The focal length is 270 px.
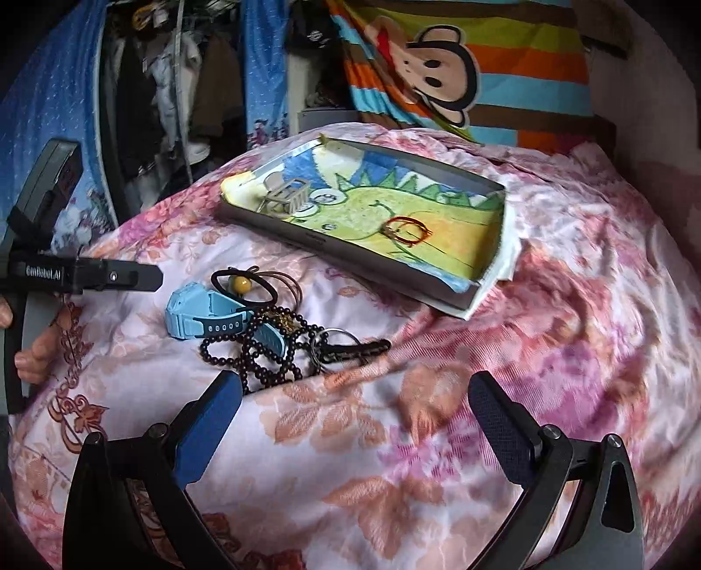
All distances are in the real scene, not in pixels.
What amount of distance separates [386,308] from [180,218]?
335mm

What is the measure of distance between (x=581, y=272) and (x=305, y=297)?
0.363m

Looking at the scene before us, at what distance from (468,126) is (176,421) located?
5.428 feet

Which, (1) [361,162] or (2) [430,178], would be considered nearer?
(2) [430,178]

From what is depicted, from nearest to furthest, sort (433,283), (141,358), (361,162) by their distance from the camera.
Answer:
1. (141,358)
2. (433,283)
3. (361,162)

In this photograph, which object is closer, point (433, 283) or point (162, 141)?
point (433, 283)

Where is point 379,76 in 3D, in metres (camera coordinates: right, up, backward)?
(0.142, 1.142, -1.054)

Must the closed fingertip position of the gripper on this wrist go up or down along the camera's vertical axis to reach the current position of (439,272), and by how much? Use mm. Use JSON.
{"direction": "up", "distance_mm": 55}

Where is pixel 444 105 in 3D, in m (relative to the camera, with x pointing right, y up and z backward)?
(0.512, 1.052, -1.152)

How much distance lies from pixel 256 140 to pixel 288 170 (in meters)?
0.840

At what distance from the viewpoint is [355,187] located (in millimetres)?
378

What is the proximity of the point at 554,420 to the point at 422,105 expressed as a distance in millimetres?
1529

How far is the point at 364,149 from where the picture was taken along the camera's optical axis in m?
0.427

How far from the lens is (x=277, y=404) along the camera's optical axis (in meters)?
0.137

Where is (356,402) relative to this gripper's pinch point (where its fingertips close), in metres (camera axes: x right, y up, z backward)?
(0.001, -0.025, -0.019)

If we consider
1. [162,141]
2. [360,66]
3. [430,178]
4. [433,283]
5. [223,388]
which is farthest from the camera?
[360,66]

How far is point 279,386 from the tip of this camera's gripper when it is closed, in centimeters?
5.0

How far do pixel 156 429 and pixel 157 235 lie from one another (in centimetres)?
31.8

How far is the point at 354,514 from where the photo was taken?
10.9 centimetres

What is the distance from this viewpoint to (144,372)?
13.3cm

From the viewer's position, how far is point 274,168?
398mm

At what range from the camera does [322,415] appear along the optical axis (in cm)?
13.5

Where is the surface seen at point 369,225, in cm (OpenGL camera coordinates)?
(2.0, 8.4, -31.4)

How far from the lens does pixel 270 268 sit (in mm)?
258

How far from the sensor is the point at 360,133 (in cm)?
61.1

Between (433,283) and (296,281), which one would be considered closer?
(433,283)

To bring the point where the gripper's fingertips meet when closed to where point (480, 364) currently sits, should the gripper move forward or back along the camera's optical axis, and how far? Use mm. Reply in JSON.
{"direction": "forward", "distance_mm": 31}
